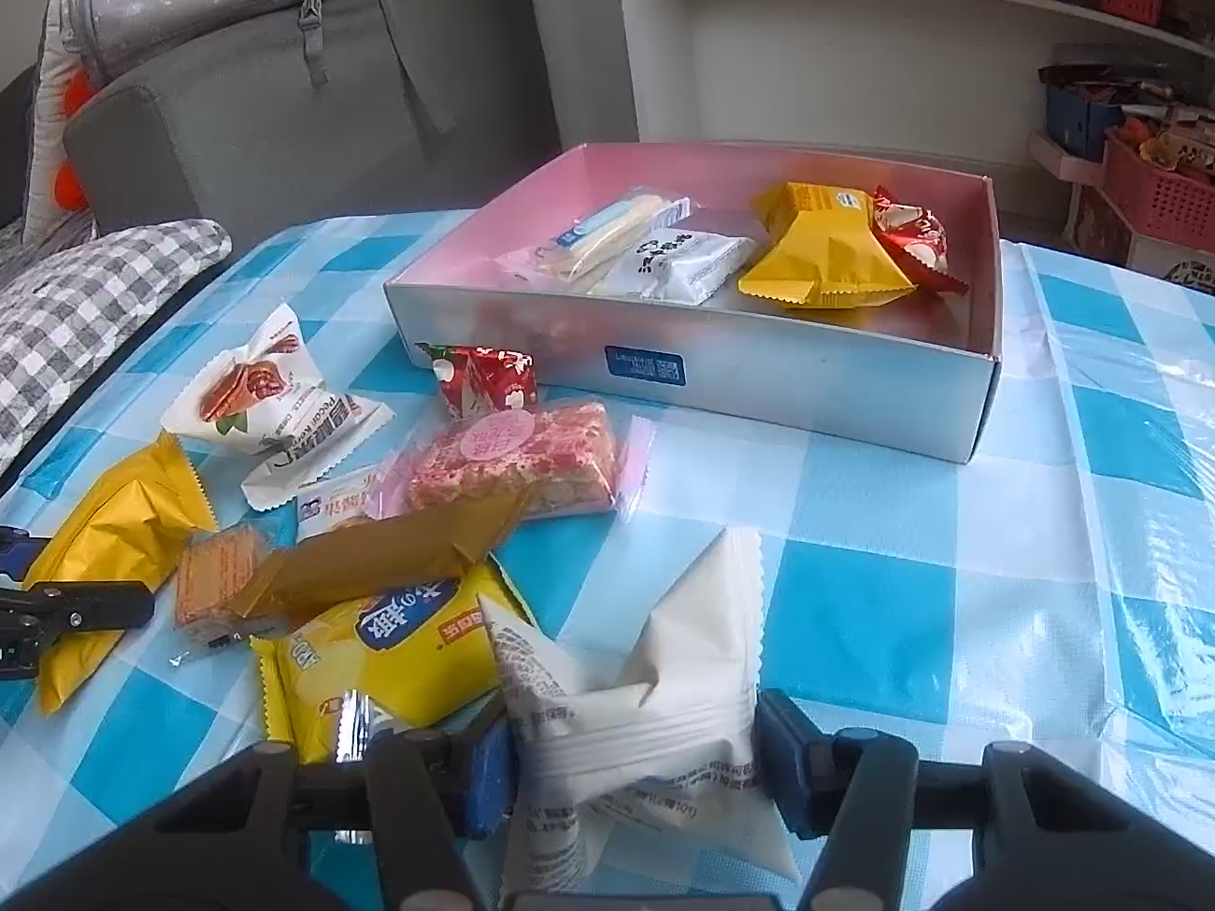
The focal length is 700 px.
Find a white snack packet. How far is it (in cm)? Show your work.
Position in the image: (653, 749)
Endpoints: (512, 725), (754, 704)
Span in pixels = √((754 − 512)² + (725 − 704)²) = 243 px
Physical span ≈ 4.2 cm
Distance from the camera = focal length × physical span / span in pixels = 700 × 4.2 / 243 = 12.1 cm
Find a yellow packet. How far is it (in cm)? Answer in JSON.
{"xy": [824, 260], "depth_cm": 26.6}
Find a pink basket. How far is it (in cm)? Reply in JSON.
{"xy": [1162, 206], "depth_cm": 64.9}
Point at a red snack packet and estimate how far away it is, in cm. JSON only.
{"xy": [913, 234], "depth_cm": 29.0}
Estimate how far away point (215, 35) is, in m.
0.415
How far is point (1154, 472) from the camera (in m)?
0.215
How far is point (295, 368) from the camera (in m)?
0.258
